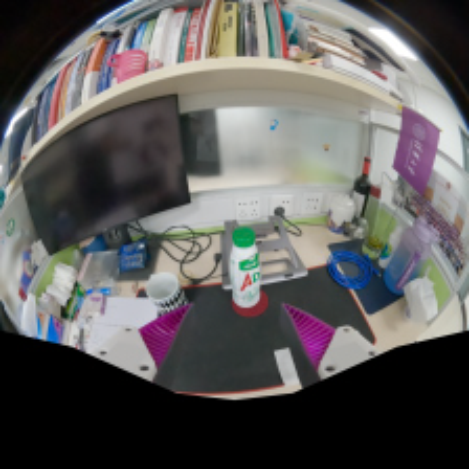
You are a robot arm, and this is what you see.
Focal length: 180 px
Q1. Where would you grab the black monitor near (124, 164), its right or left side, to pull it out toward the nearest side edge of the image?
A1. left

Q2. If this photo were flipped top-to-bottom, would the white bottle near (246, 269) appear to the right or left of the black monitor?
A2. right

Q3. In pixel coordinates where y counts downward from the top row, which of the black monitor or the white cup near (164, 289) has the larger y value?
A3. the white cup

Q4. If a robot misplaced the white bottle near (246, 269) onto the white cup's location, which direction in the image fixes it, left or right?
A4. right

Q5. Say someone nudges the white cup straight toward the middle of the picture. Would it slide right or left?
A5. right

